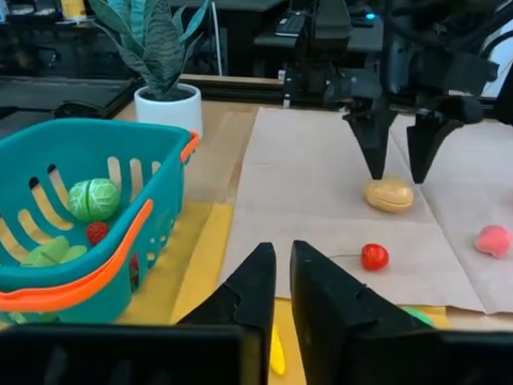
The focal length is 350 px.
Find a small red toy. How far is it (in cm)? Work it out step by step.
Position in the image: (375, 255)
Endpoints: (361, 257), (388, 257)
Size in pixels = 388 - 361 = 27 px
Physical size ≈ 2.4 cm
Depth = focal length · physical size / size in pixels = 350 · 2.4 / 27 = 31.1 cm
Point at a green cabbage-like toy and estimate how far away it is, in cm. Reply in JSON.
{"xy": [95, 194], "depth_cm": 35.2}
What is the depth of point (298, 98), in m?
0.67
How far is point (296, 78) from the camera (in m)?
0.68
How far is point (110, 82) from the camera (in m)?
3.33
